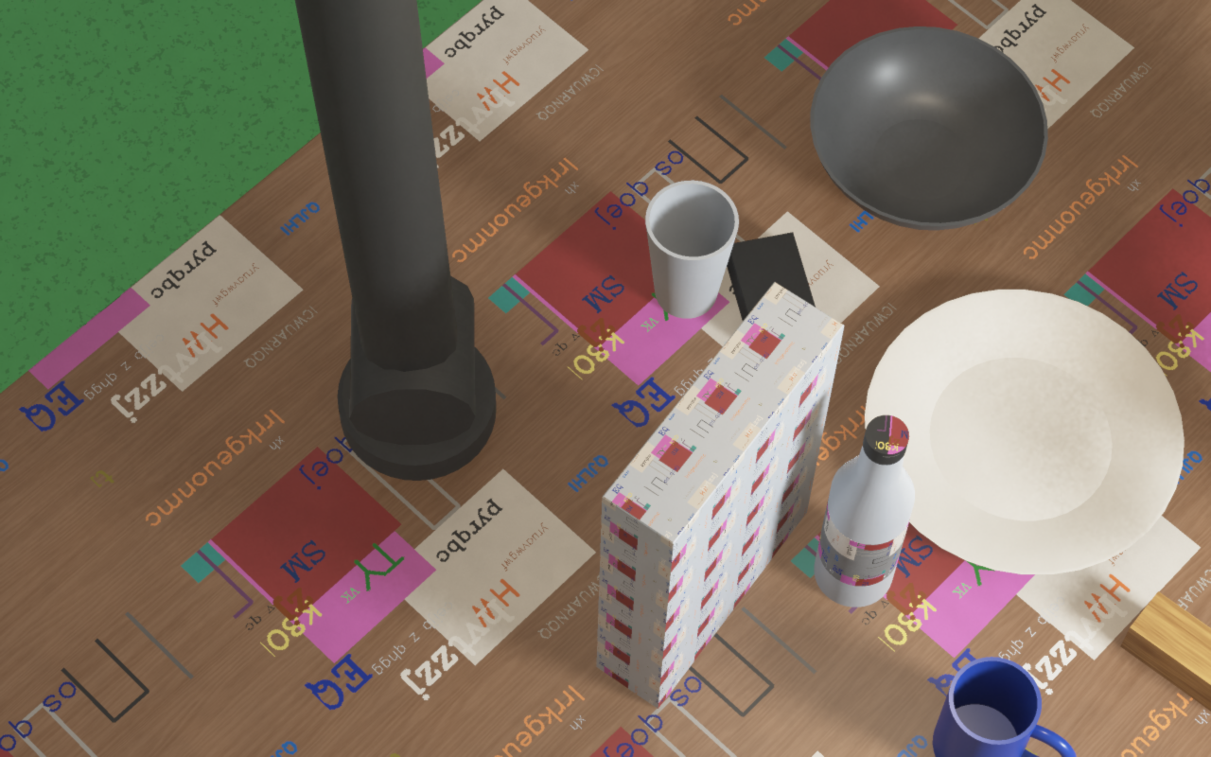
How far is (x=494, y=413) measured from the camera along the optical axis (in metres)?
2.01

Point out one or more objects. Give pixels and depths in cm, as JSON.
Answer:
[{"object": "cup", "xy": [690, 233], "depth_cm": 205.3}, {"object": "bowl", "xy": [928, 128], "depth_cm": 215.3}]

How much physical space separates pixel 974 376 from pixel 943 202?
6.31 inches

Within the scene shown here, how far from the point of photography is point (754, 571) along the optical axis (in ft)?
6.37

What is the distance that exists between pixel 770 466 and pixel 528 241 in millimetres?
405

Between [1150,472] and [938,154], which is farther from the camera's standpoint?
[938,154]

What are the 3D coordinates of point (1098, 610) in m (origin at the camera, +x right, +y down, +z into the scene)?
(0.371, 0.175, 1.959)

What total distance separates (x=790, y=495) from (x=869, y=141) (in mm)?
383

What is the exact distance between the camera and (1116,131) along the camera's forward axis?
85.03 inches

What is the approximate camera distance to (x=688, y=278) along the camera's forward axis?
6.560 ft

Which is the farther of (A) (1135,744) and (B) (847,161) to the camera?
(B) (847,161)

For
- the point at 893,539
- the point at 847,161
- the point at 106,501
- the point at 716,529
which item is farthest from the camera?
the point at 847,161

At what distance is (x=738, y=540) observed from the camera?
1.83 metres

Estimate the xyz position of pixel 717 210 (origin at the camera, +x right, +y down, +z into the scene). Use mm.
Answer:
(87, -130, 2015)

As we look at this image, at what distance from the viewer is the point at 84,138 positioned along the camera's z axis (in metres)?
3.09

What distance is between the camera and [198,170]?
10.063 feet

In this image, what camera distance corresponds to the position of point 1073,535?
1976 mm

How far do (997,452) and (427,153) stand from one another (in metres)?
0.58
